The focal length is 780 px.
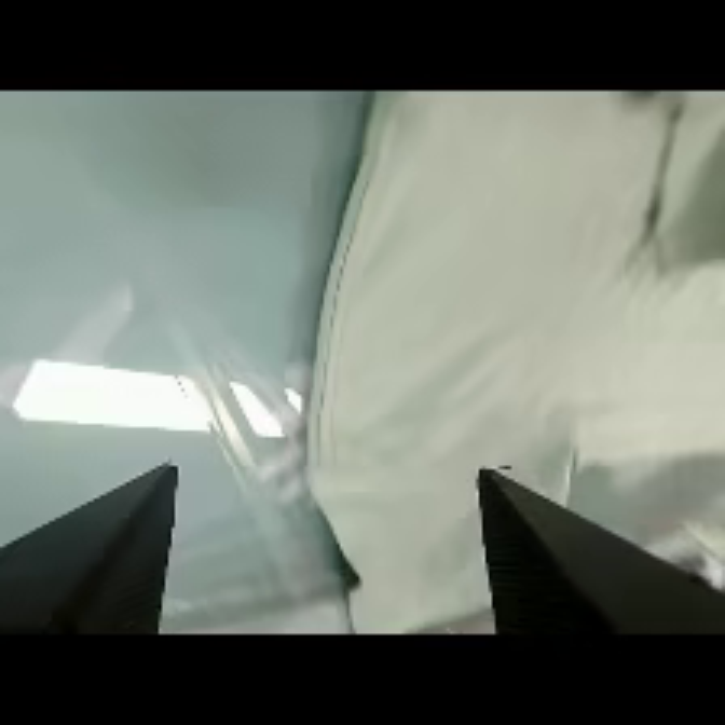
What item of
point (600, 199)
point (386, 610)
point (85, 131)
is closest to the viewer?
point (85, 131)

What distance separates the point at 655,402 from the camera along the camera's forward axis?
496 mm

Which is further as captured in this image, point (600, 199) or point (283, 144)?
point (600, 199)

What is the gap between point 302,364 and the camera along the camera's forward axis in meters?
0.275

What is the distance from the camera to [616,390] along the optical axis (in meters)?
0.447

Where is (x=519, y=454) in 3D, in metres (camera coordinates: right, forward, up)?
(0.099, 0.424, -0.044)

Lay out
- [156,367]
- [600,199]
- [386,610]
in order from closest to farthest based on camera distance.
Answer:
1. [156,367]
2. [600,199]
3. [386,610]

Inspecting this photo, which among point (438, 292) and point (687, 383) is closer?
point (438, 292)

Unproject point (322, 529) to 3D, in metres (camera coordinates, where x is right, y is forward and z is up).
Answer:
(-0.007, 0.353, -0.070)

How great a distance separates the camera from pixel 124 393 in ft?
0.796

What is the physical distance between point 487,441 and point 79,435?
216 mm

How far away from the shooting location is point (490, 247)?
0.977ft

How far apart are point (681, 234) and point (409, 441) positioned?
0.563 ft

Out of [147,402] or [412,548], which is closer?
[147,402]

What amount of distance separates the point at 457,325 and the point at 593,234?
0.250ft

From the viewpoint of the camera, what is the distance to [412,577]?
442 millimetres

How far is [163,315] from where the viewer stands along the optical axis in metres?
0.232

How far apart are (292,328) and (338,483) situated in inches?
3.83

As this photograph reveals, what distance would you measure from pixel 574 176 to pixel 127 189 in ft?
0.593

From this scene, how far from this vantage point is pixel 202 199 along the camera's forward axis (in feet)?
0.702

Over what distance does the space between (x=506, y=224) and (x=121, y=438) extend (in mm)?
161

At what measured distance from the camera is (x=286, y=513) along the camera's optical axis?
329 millimetres

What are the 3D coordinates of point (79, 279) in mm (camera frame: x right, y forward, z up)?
(-70, 210, 26)
